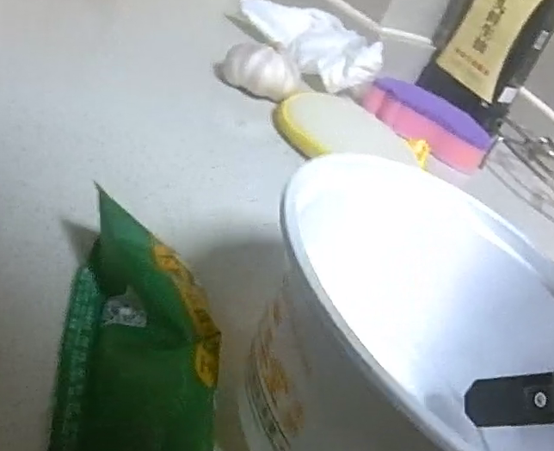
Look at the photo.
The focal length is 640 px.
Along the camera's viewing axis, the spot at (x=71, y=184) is eleven inches out.
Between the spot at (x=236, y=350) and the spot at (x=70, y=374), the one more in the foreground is the spot at (x=70, y=374).
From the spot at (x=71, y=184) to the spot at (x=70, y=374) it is five inches.
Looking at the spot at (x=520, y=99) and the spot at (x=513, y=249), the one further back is the spot at (x=520, y=99).
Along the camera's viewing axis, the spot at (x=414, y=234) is ten inches out.
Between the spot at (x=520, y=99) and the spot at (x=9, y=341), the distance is twenty-four inches.
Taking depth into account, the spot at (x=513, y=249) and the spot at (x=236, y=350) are five inches apart.
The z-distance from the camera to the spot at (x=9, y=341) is eight inches.
